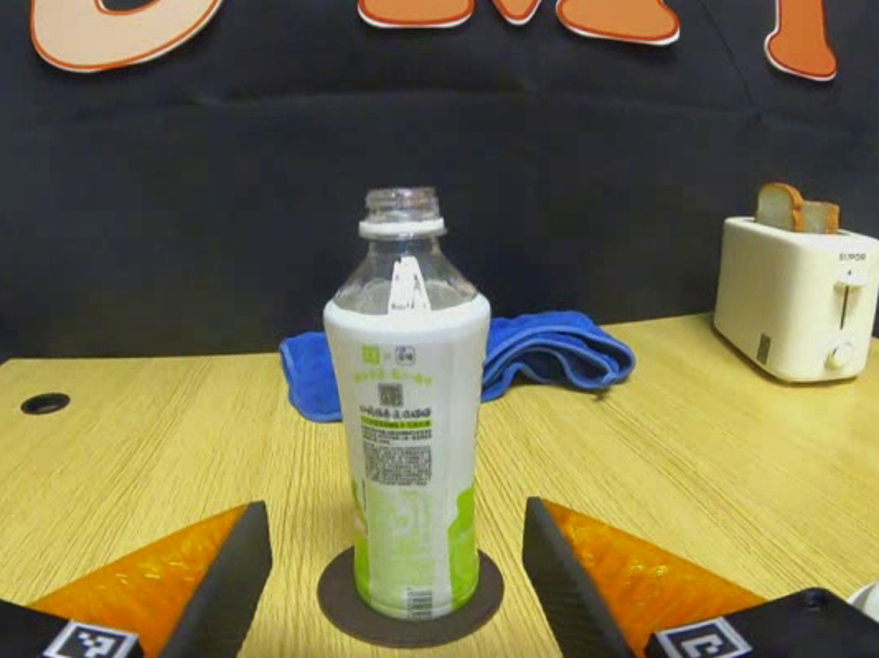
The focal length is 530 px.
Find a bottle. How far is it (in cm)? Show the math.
Pixel: (408, 409)
Edge pixels: (338, 399), (478, 407)
Size in the image = √((478 − 338)² + (407 − 399)²) = 140 px
True size ≈ 4.8 cm
Depth = focal length × true size ÷ size in the image = 530 × 4.8 ÷ 140 = 18.2 cm
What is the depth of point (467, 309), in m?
0.168
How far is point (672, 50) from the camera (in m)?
0.478
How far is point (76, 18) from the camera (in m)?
0.458
